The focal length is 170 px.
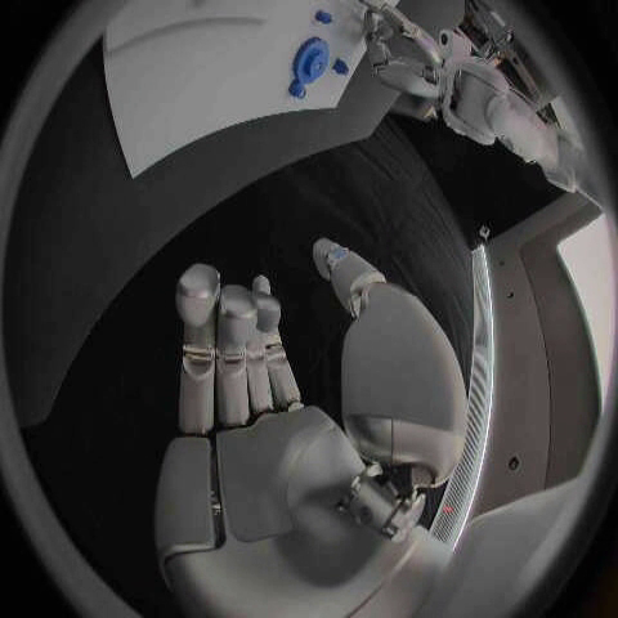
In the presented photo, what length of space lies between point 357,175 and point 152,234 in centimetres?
122.6

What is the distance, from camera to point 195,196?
211 millimetres

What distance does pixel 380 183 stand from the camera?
3.851 feet

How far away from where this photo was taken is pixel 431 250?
1.423m

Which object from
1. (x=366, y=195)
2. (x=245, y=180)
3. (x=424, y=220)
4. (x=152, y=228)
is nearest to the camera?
(x=152, y=228)

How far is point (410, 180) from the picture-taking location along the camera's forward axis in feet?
4.953

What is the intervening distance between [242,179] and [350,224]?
75.4 centimetres

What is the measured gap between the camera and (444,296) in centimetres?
140.5

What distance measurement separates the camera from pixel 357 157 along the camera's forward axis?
110.0cm

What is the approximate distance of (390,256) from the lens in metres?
1.040

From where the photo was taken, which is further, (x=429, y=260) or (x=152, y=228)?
(x=429, y=260)

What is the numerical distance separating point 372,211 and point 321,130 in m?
0.835

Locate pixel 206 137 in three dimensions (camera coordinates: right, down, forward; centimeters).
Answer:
(-11.7, -16.8, 15.4)

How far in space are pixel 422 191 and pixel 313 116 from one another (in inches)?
85.62

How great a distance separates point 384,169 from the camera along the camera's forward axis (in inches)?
49.89

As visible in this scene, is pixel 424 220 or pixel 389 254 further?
pixel 424 220

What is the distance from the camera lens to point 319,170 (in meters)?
0.866

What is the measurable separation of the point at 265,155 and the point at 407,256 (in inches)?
48.55

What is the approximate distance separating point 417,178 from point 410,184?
412 mm

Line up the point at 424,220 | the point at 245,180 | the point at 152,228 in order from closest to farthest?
1. the point at 152,228
2. the point at 245,180
3. the point at 424,220

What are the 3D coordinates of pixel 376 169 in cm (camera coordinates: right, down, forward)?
(61.1, -92.8, 119.7)

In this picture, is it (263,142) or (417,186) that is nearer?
(263,142)

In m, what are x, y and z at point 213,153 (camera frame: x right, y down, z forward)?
(-0.122, -0.169, 0.183)
